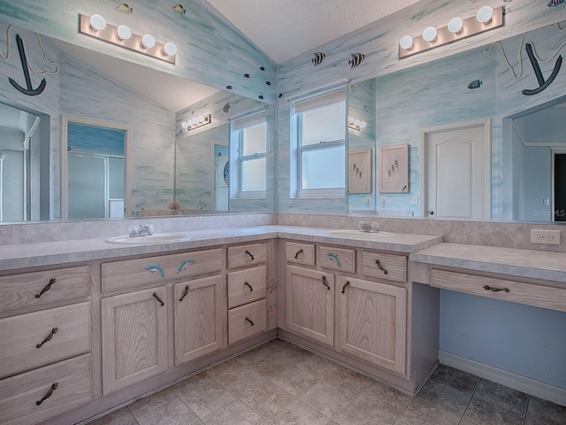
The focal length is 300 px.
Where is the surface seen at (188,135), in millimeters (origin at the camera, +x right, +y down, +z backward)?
(-739, -600, -2389)

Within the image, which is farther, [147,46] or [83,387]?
[147,46]

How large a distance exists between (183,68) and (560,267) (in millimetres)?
2599

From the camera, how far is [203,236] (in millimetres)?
2012

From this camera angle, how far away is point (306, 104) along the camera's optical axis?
289 centimetres

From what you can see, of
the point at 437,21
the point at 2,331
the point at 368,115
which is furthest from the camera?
the point at 368,115

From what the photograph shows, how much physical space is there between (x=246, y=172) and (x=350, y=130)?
3.38 ft

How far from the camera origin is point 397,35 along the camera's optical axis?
87.6 inches

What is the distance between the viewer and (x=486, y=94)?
1822 mm

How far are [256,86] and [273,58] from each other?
14.0 inches

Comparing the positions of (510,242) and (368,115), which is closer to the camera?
(510,242)

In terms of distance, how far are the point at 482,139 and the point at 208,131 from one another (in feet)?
6.49

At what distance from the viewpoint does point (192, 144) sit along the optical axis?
2424 millimetres

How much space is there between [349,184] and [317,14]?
53.9 inches

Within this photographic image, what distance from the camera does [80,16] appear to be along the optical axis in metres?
1.87

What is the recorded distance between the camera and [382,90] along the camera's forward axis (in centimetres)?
233

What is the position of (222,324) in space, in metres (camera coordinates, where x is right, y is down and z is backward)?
(-0.40, 0.74, -2.02)

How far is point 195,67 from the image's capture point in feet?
8.04

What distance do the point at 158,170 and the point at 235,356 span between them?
145 cm

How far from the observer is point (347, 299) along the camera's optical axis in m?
1.94

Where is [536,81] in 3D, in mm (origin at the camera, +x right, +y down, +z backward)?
(1392, -722, -1674)

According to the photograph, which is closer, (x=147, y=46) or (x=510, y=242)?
(x=510, y=242)

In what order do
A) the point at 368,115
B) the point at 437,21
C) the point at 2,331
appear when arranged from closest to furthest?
1. the point at 2,331
2. the point at 437,21
3. the point at 368,115
